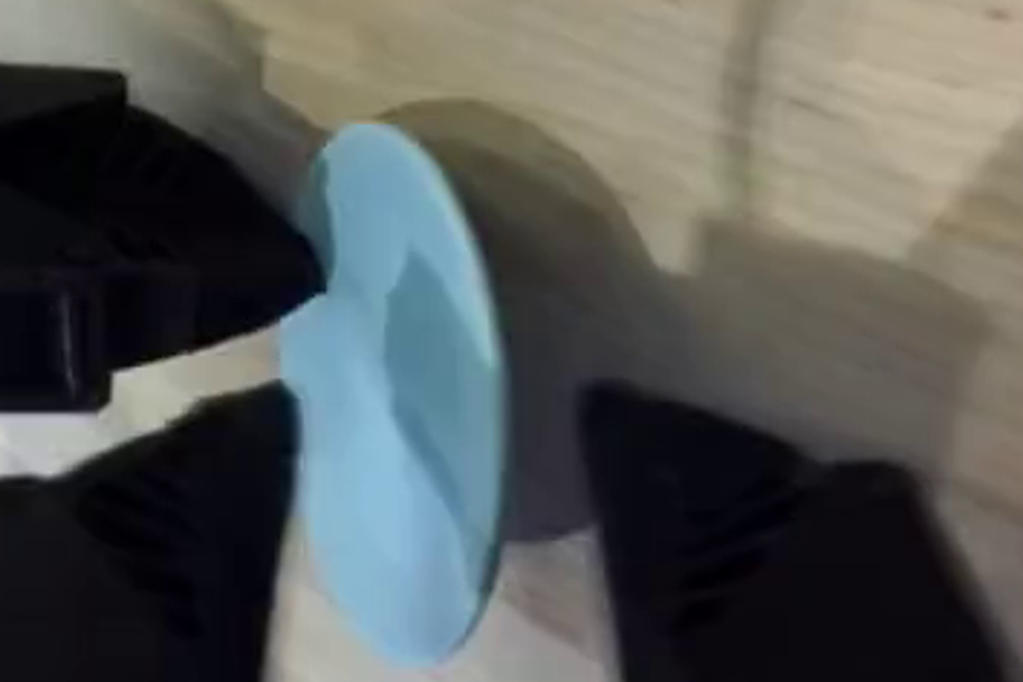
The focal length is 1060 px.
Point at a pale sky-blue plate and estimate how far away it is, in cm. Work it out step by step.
Location: (391, 345)
Opposite edges: (393, 128), (393, 657)
Size in the image = 657 - 128 = 529 px
Physical size: about 11.1 cm
Depth = focal length * physical size / size in the image = 1060 * 11.1 / 529 = 22.2 cm
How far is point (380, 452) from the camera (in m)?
0.24
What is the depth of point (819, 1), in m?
0.17
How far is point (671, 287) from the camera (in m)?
0.21
